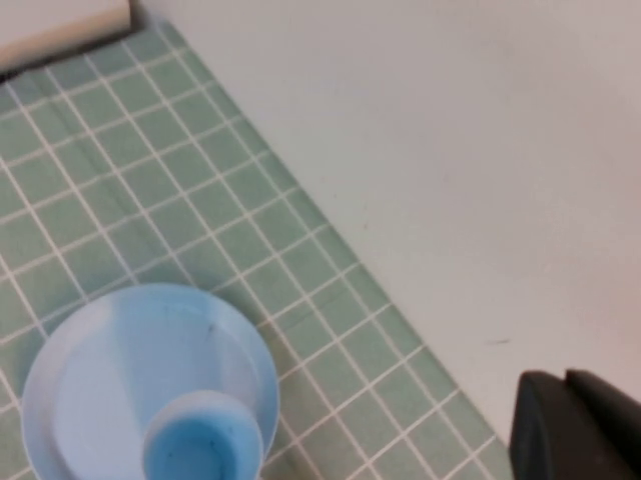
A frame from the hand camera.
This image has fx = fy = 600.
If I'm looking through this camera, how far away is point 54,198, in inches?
around 21.9 in
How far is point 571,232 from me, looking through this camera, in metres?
around 0.364 m
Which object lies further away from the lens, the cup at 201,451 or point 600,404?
the cup at 201,451
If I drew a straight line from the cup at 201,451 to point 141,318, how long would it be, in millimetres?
around 133 mm
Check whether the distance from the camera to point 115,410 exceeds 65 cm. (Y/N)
N
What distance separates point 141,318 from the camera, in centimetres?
around 51.0 cm
